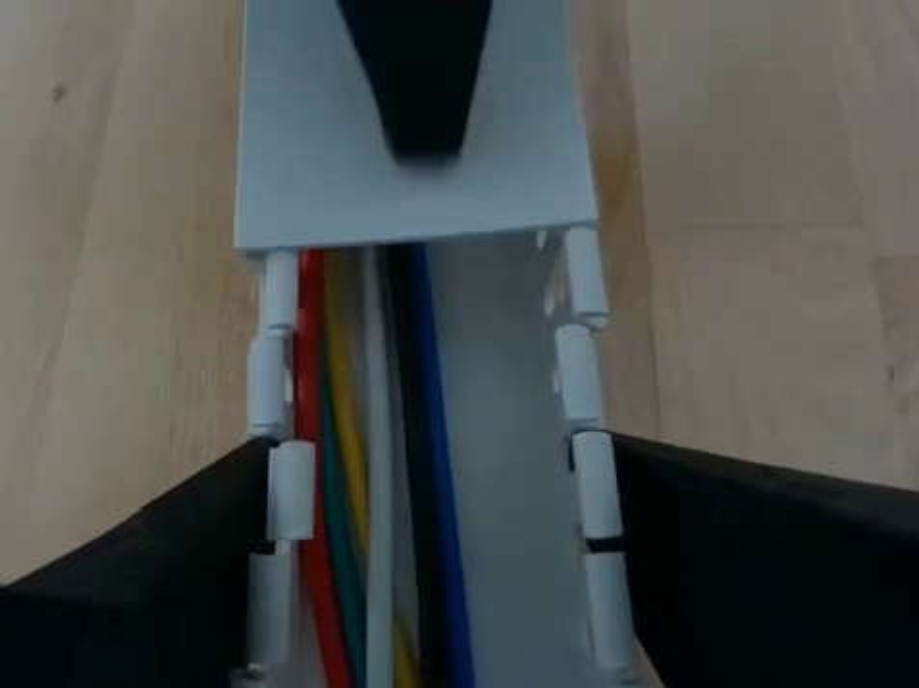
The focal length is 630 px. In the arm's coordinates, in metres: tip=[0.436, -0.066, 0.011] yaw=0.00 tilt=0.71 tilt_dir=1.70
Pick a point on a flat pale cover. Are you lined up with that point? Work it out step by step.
Flat pale cover: pixel (409, 184)
Spot straight below the gripper: (432, 462)
Error right in the image ≈ -0.001 m
Error up in the image ≈ 0.037 m
Image right, in the arm's axes = (cos(yaw), sin(yaw)) = (cos(0.00), sin(0.00)) = (1.000, 0.000)
Image up, in the arm's axes = (-sin(yaw), cos(yaw)) = (0.000, 1.000)
Move = error right × image right + error up × image up = -0.001 × (1.000, 0.000) + 0.037 × (0.000, 1.000) = (-0.001, 0.037) m
New position = tip + move = (0.436, -0.066) + (-0.001, 0.037) = (0.435, -0.029) m
Length of the move = √((-0.001)² + 0.037²) = 0.037 m
Lined up (within 0.02 m)? 0.037 ≥ 0.02, so no
